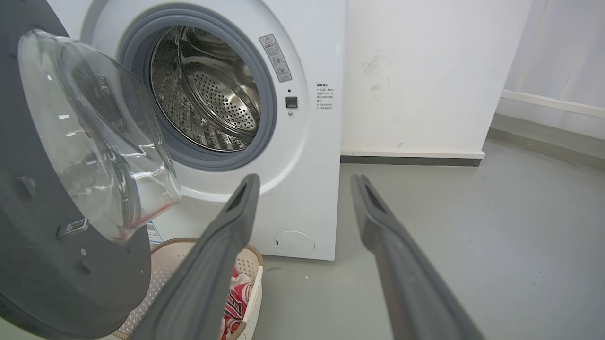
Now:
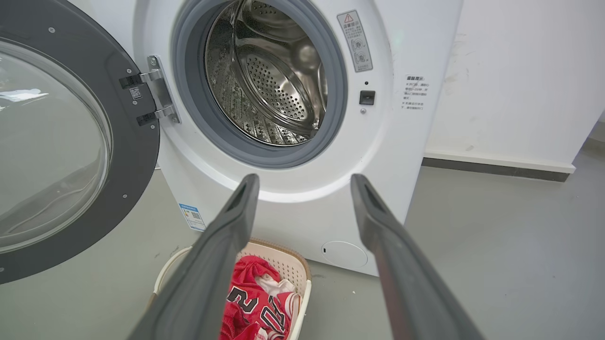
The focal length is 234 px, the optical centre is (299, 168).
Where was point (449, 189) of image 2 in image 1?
[386, 181]
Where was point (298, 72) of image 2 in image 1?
[243, 86]
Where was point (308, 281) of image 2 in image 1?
[259, 269]
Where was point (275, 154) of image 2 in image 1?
[222, 158]
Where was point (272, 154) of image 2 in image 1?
[220, 158]
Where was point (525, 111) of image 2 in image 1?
[438, 110]
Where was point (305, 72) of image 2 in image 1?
[249, 86]
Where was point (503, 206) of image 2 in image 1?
[430, 190]
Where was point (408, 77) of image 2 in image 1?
[317, 84]
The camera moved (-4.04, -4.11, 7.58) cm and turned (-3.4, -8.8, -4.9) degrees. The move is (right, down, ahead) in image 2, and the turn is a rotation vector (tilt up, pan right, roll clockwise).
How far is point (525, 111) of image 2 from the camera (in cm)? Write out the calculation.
Same point in image 1: (438, 110)
Lens distortion: too large to triangulate
Estimated depth ≈ 78.5 cm
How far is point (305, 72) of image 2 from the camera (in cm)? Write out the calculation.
Same point in image 1: (249, 86)
Lens distortion: small
Without the rotation = (249, 86) rotated by (3.4, 8.8, 4.9) degrees = (293, 69)
Disparity in x = 293 − 305 = -12 px
Pixels from centre = 293 − 299 = -6 px
Depth = (focal length × move right − pixels from centre × move ahead) ÷ disparity = (234 × (-4.04) − (-6) × 7.58) ÷ (-12) = (-945.36 − (-45.48)) ÷ (-12) = -899.88 ÷ (-12) = 75.0 cm
